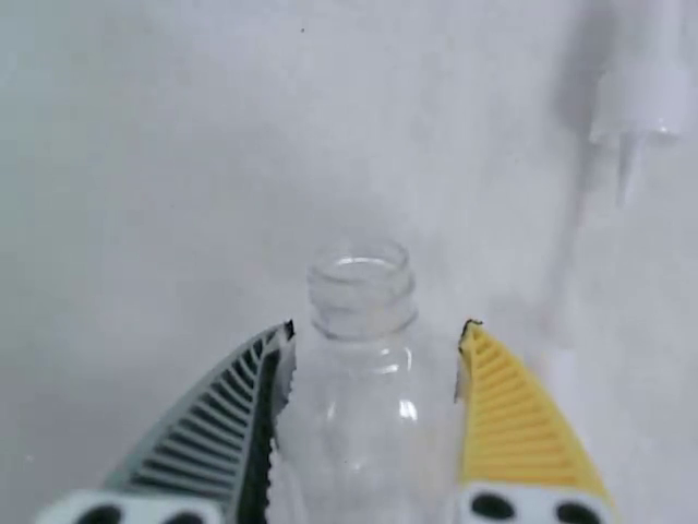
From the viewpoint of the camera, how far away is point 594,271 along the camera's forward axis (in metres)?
0.147

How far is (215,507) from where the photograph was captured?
0.073 meters

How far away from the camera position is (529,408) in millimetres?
97

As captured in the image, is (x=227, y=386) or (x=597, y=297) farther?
(x=597, y=297)

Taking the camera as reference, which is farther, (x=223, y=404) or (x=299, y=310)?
(x=299, y=310)

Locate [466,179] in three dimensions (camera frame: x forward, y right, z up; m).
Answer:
(0.147, 0.038, 0.023)

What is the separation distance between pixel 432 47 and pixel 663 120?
0.222 feet

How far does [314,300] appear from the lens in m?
0.151

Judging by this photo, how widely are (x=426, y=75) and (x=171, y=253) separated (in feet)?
0.313

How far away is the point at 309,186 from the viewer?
0.497ft

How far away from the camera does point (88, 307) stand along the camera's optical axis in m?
0.164

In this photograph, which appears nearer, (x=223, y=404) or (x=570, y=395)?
(x=223, y=404)

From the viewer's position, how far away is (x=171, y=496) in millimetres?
76

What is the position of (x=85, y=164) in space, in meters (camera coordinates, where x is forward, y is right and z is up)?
(0.156, -0.080, 0.029)

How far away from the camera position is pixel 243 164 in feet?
0.500

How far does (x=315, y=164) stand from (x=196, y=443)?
0.089 m

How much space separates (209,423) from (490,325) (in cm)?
9.2

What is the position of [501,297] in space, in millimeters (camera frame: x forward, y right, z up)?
(151, 49, -12)

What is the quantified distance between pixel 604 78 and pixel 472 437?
0.357ft

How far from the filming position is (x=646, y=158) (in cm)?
14.1
